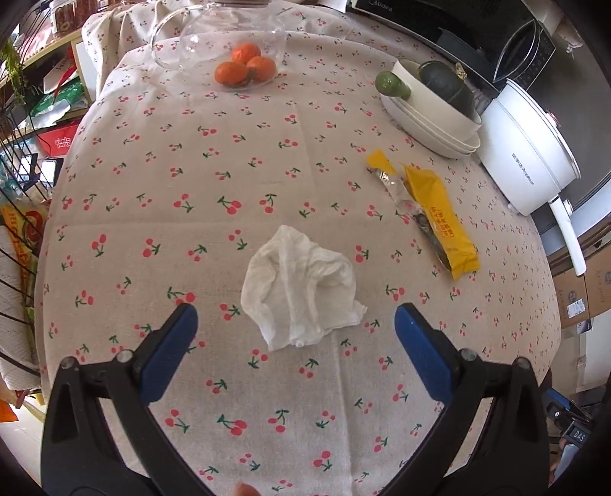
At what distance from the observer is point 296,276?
13.2 centimetres

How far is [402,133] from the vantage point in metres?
0.26

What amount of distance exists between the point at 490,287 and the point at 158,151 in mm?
359

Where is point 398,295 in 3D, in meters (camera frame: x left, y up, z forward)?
(-0.081, -0.044, 0.167)

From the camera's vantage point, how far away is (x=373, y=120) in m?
0.26

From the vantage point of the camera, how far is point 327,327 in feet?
0.46

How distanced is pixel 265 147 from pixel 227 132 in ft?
0.13

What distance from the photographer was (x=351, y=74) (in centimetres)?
31.3

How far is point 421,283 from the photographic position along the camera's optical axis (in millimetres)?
177

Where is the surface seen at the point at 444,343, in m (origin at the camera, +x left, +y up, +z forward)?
(-0.056, -0.039, 0.069)

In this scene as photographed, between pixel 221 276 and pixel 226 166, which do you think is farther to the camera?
pixel 226 166

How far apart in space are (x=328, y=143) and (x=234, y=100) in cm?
11.6

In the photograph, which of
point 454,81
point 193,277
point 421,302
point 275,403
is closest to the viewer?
point 275,403

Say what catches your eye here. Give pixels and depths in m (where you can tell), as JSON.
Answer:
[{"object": "cherry-print tablecloth", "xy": [191, 183], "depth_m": 0.165}, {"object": "crumpled white tissue", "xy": [300, 292], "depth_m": 0.131}, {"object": "wire rack", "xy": [15, 229]}, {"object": "yellow snack wrapper", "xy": [439, 221], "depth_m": 0.209}]

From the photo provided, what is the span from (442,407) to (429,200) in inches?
8.03

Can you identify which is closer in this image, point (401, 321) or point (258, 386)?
point (401, 321)

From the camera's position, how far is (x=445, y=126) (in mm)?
219

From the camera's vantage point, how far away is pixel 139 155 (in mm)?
164
